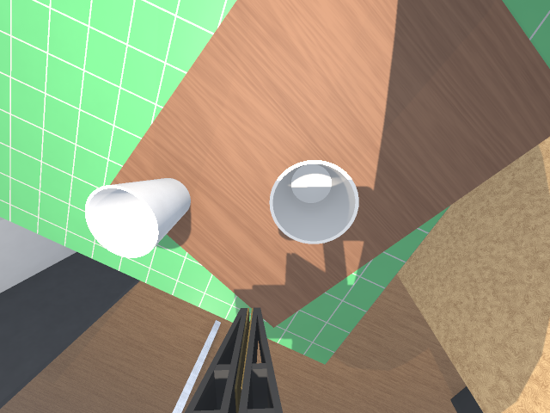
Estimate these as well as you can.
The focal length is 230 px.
Question: depth of pixel (482, 332)
Measure in inches. Digits only.
Answer: 19.8

Question: Could you estimate how far the cup at (131, 218) is from the camera? Measure in inches. Digits only.
Answer: 10.8

Question: From the camera, how far is pixel (90, 261)? Measure in inches. Digits only.
Answer: 55.6

Question: Estimate the real-world distance between the cup at (131, 218) and pixel (279, 366). Measure in inches. Digits only.
Answer: 69.4

Question: Pixel (187, 305) or pixel (364, 282), farther from camera?
Answer: pixel (187, 305)

Question: Of the two, pixel (279, 366) and pixel (375, 244), which is closest to the camera?
Answer: pixel (375, 244)

